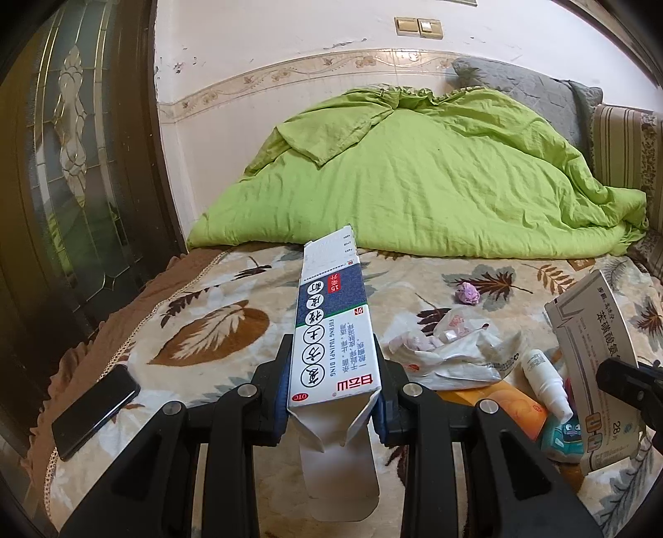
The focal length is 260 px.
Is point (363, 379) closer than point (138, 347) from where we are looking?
Yes

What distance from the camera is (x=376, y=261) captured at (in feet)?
1.480

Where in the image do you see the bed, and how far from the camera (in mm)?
(233, 289), 391 mm

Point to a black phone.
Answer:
(96,409)

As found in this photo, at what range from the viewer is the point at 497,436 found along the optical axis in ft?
0.164

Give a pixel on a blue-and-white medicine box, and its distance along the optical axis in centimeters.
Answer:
[332, 330], 9.8 centimeters

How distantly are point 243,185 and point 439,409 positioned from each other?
60.5cm

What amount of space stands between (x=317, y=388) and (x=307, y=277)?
67mm

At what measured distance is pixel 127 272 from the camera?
25.74 inches

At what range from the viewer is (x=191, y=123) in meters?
0.775

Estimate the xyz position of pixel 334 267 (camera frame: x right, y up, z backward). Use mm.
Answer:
(2, 5, -131)

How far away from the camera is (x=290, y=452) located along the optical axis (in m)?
0.163

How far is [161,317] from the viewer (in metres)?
0.340

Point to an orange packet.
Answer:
(523, 411)

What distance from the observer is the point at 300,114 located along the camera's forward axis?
2.045ft

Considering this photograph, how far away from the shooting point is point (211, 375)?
0.792 ft

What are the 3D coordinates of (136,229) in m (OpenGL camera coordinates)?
(-0.682, 0.165, -0.701)

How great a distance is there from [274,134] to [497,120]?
25.17 inches

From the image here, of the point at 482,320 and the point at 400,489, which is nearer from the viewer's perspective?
the point at 400,489

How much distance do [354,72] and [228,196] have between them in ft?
1.966

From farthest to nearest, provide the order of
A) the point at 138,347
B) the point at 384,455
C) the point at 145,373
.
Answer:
the point at 138,347
the point at 145,373
the point at 384,455
